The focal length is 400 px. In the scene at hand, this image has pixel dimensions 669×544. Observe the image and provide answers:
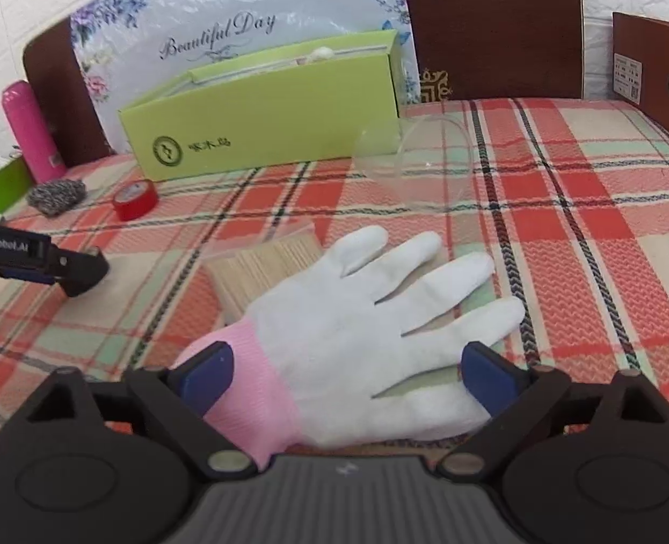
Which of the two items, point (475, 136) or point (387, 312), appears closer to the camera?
point (387, 312)

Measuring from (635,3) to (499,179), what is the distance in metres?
0.367

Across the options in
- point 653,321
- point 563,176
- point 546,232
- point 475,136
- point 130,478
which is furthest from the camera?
point 475,136

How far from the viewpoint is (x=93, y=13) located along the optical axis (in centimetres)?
41.2

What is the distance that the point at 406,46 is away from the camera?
40.2cm

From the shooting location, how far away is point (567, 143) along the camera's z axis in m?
0.296

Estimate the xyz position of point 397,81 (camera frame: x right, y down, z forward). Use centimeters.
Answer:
(5.4, -16.5, 31.6)

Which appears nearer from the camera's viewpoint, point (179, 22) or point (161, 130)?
point (161, 130)

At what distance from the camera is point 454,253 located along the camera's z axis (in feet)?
0.744

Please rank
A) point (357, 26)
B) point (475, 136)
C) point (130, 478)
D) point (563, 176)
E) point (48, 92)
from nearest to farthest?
point (130, 478) → point (563, 176) → point (475, 136) → point (357, 26) → point (48, 92)

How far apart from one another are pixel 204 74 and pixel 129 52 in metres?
0.129

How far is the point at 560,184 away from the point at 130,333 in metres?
0.312

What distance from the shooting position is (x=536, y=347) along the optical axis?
0.540 ft

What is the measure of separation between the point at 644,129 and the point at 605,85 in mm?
144

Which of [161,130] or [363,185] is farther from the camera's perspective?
[161,130]

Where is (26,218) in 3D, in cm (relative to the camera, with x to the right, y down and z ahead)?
(-42.9, -6.6, 42.8)

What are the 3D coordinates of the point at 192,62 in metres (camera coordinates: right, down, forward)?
(-0.190, -0.274, 0.452)

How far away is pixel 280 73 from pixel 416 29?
199 mm

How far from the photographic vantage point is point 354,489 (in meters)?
0.052

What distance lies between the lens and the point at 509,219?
0.239 m

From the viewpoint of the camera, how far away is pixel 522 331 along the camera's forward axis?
174 mm

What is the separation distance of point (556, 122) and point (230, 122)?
311 mm

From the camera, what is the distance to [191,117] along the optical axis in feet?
1.104
